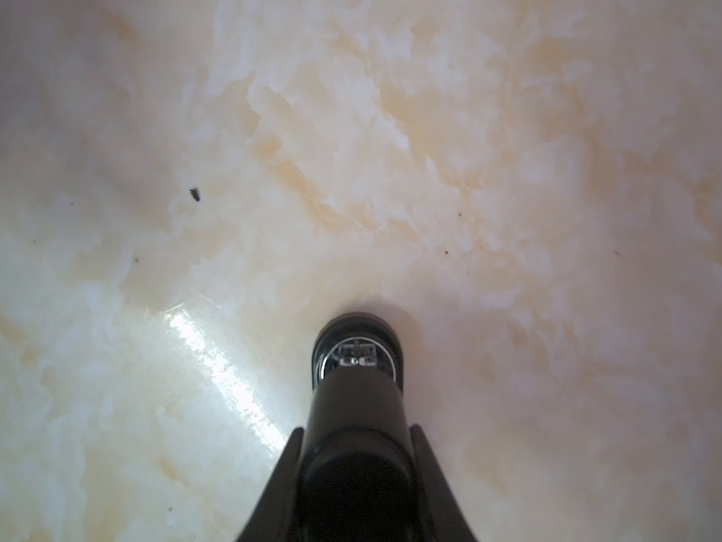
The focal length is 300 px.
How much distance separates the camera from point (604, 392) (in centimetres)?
13.2

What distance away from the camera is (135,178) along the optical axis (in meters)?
0.129

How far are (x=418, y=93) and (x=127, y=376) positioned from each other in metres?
0.173

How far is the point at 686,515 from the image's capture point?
13.5 centimetres

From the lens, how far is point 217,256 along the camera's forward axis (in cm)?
13.1

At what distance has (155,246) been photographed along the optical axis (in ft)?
0.429

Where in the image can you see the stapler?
(356,366)

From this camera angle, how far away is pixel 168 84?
0.127 metres

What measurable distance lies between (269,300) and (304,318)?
17mm

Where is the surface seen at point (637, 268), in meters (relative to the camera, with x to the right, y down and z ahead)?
(0.115, -0.001, 0.130)

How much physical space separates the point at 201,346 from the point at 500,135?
154 millimetres

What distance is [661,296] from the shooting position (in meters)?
0.130

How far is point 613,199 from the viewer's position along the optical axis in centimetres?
12.8

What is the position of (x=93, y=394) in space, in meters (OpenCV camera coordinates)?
(-0.122, 0.053, 0.135)

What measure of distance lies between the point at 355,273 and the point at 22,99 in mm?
162
